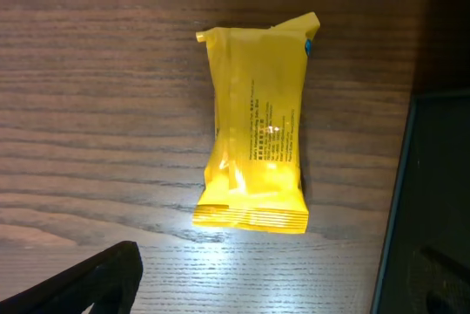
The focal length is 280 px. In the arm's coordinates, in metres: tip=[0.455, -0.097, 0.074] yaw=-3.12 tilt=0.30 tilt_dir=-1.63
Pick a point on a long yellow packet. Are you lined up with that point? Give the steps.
Long yellow packet: pixel (251, 197)
Going straight down, the gripper lands at: (268, 203)
Gap right in the image ≈ -0.009 m
Gap up in the image ≈ 0.003 m
Image right, in the arm's axes = (cos(yaw), sin(yaw)) = (cos(-3.12), sin(-3.12)) = (-1.000, -0.022)
Image up, in the arm's axes = (-sin(yaw), cos(yaw)) = (0.022, -1.000)
Move = gap right × image right + gap up × image up = -0.009 × (-1.000, -0.022) + 0.003 × (0.022, -1.000) = (0.009, -0.003) m
Goal = tip + move = (0.455, -0.097) + (0.009, -0.003) = (0.464, -0.100) m
Length of the move = √(0.009² + (-0.003)²) = 0.009 m
Lined up (within 0.02 m)? 0.009 < 0.02, so yes
